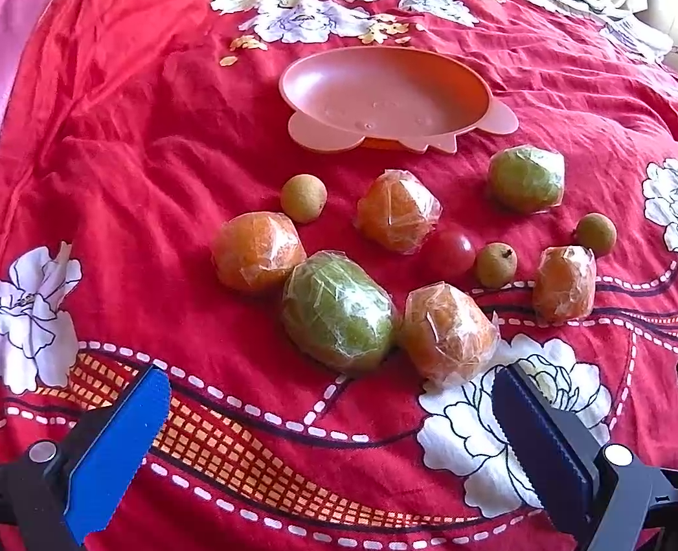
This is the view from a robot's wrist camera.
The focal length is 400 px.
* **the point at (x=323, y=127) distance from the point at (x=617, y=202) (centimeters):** 20.5
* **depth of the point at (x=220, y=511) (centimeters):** 13.1
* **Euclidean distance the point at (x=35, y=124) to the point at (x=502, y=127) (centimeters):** 36.9
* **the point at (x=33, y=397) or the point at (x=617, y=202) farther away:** point at (x=617, y=202)
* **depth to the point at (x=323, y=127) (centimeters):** 22.6
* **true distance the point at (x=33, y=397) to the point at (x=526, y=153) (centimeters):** 29.9
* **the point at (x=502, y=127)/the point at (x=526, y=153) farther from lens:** point at (x=502, y=127)
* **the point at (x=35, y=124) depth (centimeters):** 24.8
